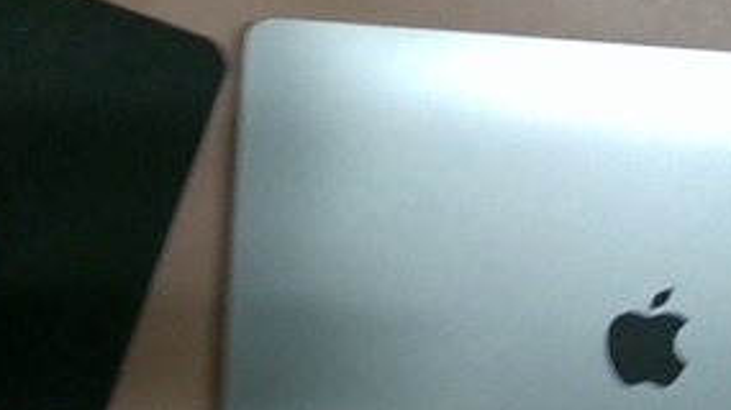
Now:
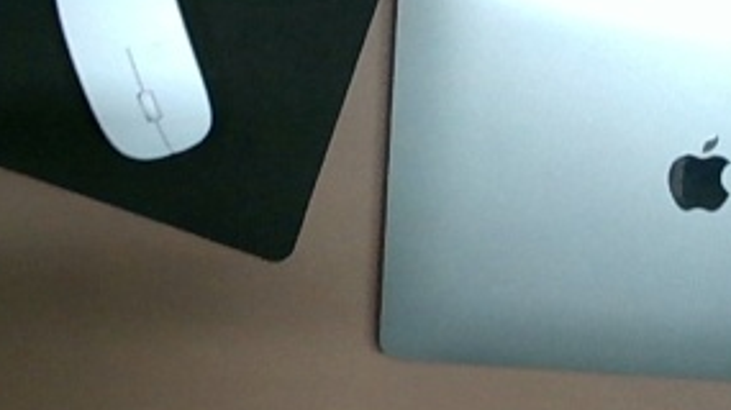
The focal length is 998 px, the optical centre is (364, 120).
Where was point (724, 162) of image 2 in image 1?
[679, 322]
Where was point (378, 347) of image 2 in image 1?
out of view
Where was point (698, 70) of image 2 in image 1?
[646, 197]
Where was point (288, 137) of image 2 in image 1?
[92, 279]
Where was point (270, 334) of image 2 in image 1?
out of view
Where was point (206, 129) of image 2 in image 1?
out of view
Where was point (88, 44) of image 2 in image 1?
out of view
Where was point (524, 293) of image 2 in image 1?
out of view
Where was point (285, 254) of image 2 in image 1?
out of view
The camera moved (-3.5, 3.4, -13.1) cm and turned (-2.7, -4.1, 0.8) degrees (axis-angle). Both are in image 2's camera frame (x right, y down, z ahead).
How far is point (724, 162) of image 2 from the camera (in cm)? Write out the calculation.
In image 1: (679, 322)
Lens distortion: small
Corrected for the turn = (679, 322) rotated by (2.7, 4.1, -0.8) degrees = (759, 273)
Disparity in y = 273 - 162 = 111 px
Pixels from centre = 273 - 120 = 153 px
Depth = (focal length * move down - pixels from centre * move ahead) / disparity = (998 * 3.4 - 153 * (-13.1)) / 111 = (3393.2 - (-2004.3)) / 111 = 5397.5 / 111 = 48.6 cm
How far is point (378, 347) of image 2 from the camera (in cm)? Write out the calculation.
In image 1: out of view, so can't triangulate
Depth ≈ 51.6 cm
